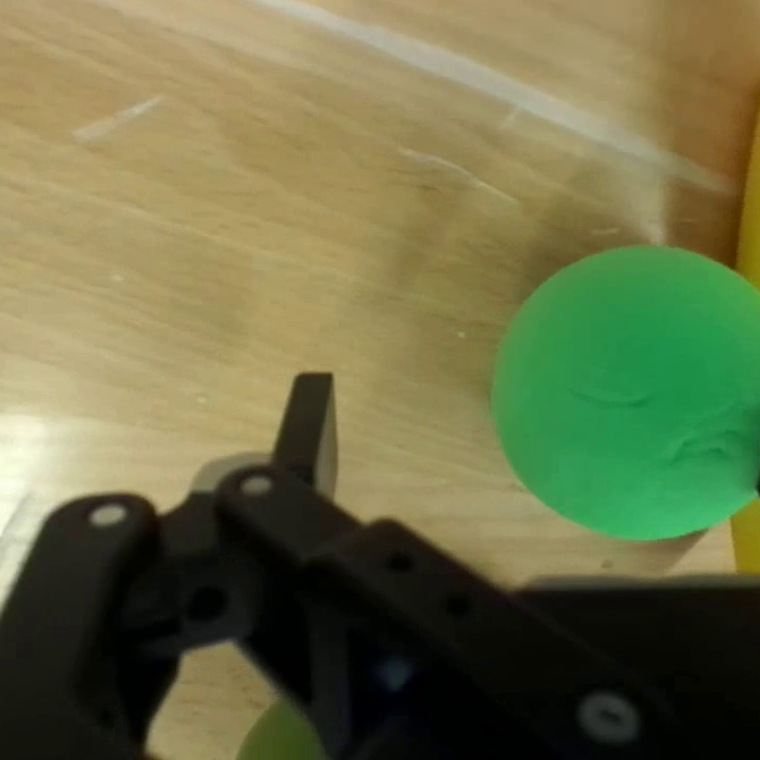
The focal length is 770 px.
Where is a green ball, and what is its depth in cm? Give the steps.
Pixel: (644, 360)
Opposite edges: (588, 526), (690, 252)
Apparent span = √((690 − 588)² + (526 − 252)²) = 292 px
Real span ≈ 5.6 cm
Distance = focal length × real span / apparent span = 770 × 5.6 / 292 = 14.8 cm
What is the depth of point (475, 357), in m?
0.181
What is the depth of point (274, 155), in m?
0.159
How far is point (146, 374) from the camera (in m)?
0.172
